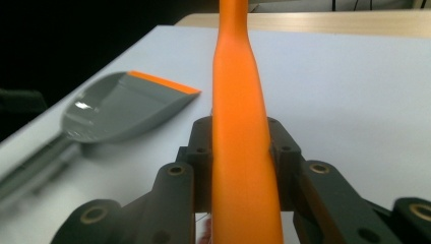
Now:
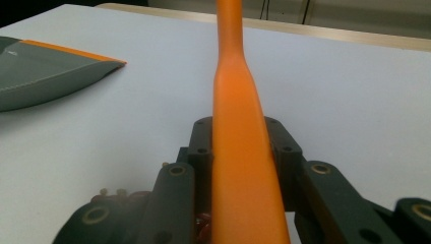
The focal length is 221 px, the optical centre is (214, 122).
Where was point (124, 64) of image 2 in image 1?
[199, 93]
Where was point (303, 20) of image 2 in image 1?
out of view
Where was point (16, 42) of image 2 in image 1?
[125, 74]
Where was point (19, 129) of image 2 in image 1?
[128, 159]
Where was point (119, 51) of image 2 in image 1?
[196, 77]
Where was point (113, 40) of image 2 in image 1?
[192, 63]
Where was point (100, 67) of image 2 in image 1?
[179, 102]
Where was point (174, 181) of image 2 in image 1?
on the gripper
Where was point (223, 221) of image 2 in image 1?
on the gripper
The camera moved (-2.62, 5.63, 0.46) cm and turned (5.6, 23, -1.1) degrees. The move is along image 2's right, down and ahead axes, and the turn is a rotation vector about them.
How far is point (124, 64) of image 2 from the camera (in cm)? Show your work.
In image 1: (199, 93)
Lens distortion: small
Corrected for the turn = (199, 93) rotated by (-5.6, -23, 1.1) degrees = (103, 112)
Disparity in y = 112 - 64 = 48 px
Pixels from centre = 112 - 122 = -10 px
Depth = (focal length * move down - pixels from centre * move ahead) / disparity = (221 * 5.63 - (-10) * 0.46) / 48 = (1244.23 - (-4.6)) / 48 = 1248.83 / 48 = 26.0 cm
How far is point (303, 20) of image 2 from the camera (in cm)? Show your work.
In image 1: out of view, so can't triangulate
Depth: about 127.4 cm
